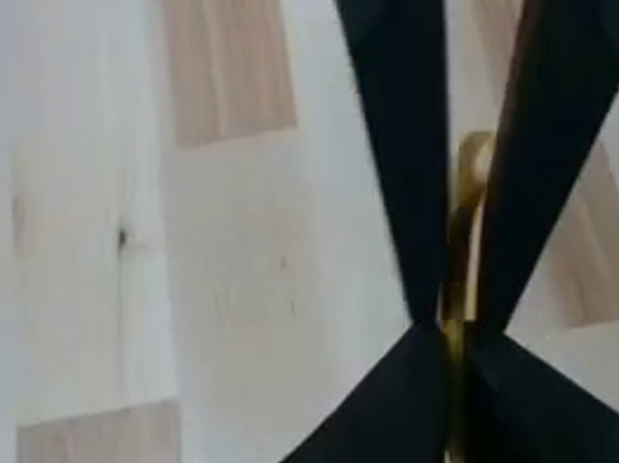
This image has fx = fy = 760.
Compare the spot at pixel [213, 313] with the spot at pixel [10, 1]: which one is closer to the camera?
spot at pixel [213, 313]

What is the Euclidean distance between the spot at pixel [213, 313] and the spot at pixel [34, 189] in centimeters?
7.1

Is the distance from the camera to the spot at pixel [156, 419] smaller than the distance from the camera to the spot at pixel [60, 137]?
yep

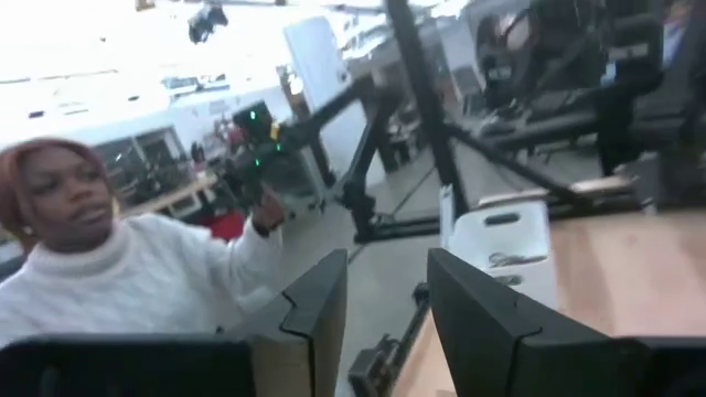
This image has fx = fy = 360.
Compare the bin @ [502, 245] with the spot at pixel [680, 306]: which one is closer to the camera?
spot at pixel [680, 306]

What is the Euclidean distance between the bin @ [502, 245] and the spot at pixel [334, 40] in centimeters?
419.4

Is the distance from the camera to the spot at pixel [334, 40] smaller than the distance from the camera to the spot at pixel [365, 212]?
nope

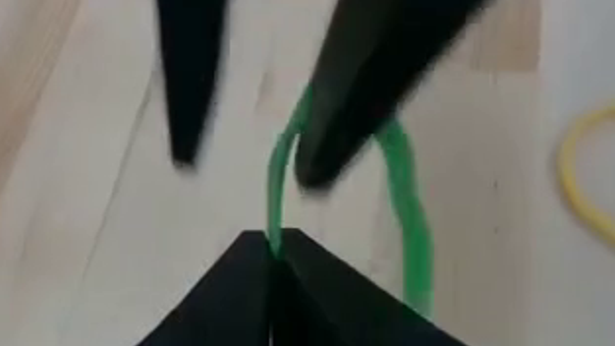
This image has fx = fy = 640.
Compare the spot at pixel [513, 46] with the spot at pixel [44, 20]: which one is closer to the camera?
spot at pixel [513, 46]

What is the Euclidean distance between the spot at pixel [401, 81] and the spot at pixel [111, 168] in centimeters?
15.8

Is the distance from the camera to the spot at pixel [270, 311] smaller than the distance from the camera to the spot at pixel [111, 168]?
yep

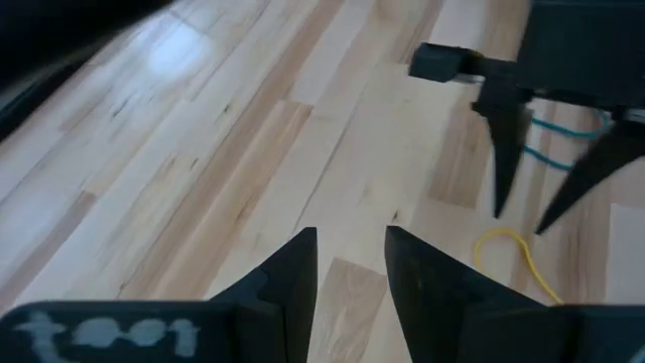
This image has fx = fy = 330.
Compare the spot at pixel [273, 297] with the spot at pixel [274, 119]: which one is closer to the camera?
spot at pixel [273, 297]

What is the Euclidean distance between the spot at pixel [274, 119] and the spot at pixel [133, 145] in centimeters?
17.2

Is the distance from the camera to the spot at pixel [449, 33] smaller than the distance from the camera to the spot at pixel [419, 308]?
nope

